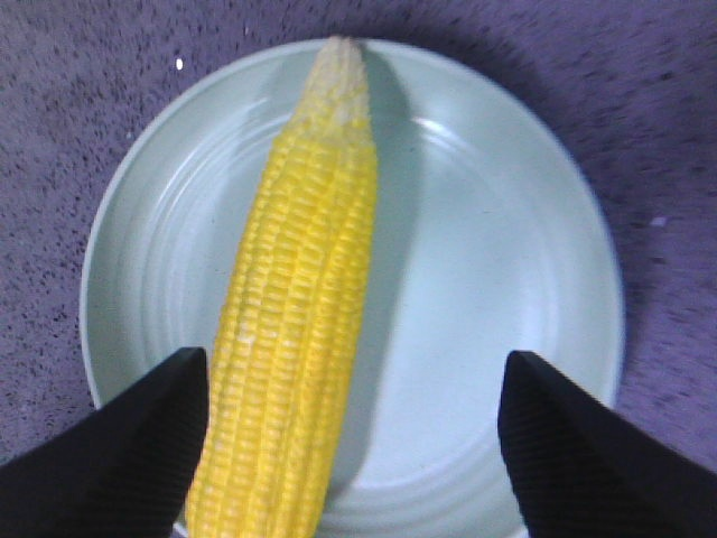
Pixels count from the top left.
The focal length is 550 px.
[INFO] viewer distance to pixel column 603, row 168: 196 millimetres.
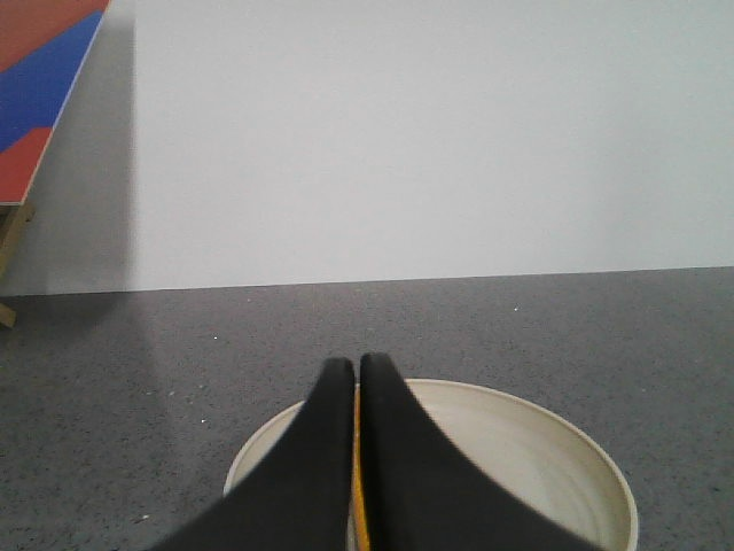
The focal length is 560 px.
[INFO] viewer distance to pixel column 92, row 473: 343 millimetres.
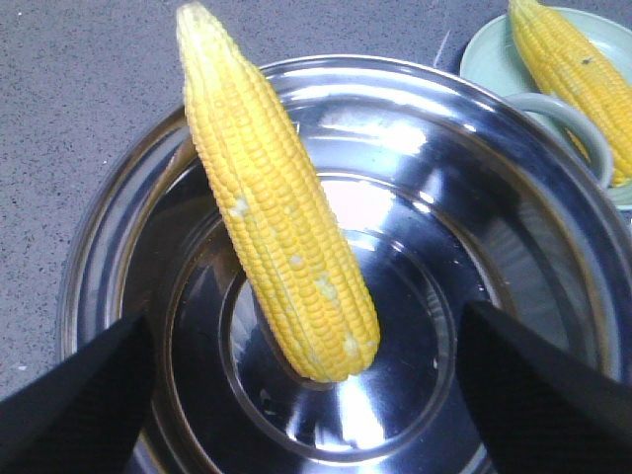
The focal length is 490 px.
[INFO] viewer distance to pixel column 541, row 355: 88 millimetres.
